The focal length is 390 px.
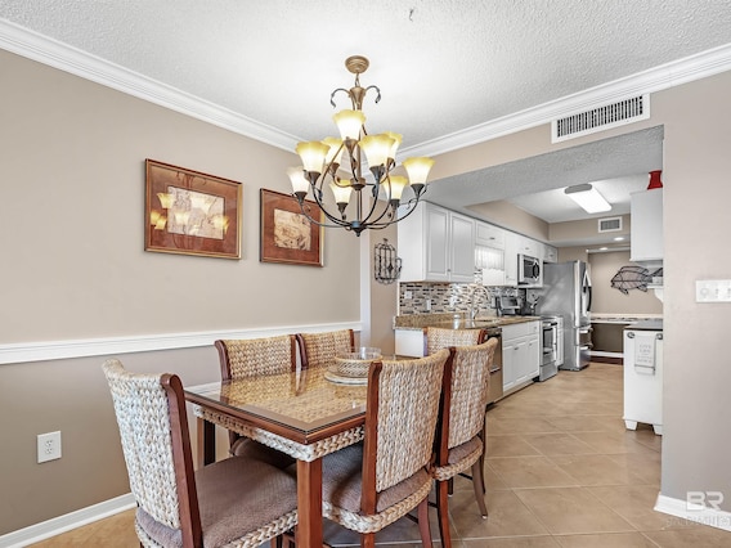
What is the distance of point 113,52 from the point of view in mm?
2041

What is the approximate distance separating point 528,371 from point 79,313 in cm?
466

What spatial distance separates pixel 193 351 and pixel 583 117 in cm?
290

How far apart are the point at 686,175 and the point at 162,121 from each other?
3.04m

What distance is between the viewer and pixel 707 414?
81.4 inches

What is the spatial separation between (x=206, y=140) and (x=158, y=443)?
6.85ft

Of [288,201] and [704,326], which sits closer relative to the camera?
[704,326]

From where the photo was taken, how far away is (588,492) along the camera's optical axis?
235 cm

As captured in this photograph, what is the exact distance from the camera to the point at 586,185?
4.21 m

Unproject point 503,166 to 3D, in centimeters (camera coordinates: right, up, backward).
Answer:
(103, 80, -292)

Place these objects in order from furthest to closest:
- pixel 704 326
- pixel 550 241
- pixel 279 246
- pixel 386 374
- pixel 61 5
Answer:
pixel 550 241
pixel 279 246
pixel 704 326
pixel 61 5
pixel 386 374

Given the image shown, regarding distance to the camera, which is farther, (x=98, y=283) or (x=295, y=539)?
(x=98, y=283)

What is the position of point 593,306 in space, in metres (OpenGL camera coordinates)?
(4.45, -0.64, -7.69)

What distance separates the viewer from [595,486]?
7.94ft

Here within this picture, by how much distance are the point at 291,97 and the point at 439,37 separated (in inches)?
39.5

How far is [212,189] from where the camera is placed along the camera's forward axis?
8.55 ft

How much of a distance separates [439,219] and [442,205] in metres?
0.15

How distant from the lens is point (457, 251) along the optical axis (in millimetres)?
4510

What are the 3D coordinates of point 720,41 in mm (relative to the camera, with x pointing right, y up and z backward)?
(1764, 1157, -1974)

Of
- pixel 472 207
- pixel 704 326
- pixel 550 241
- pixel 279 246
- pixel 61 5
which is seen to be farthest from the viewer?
pixel 550 241

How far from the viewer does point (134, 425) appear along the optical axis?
117cm

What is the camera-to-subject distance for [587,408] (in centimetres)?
410

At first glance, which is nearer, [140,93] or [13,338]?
[13,338]
